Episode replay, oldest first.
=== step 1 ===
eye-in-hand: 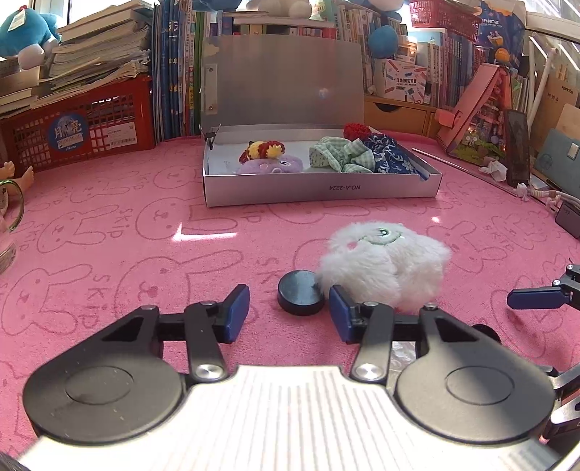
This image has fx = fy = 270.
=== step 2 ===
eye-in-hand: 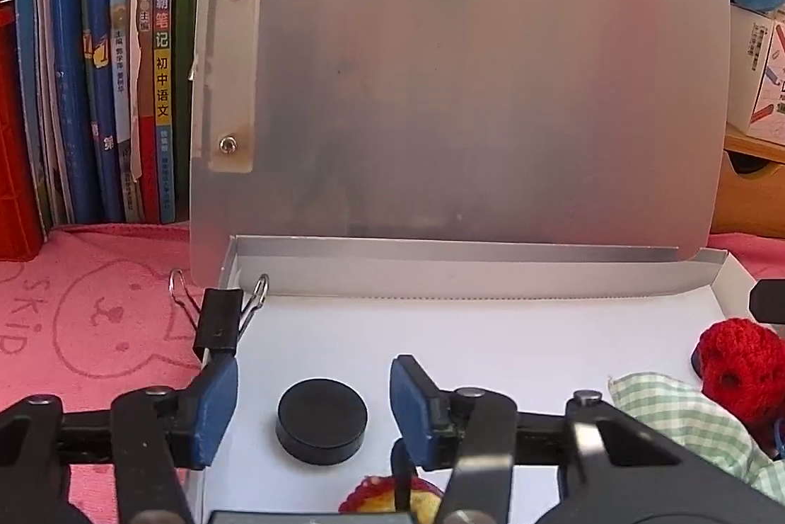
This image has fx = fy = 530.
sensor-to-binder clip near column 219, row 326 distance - 187 millimetres
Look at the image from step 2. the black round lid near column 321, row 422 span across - 31 millimetres
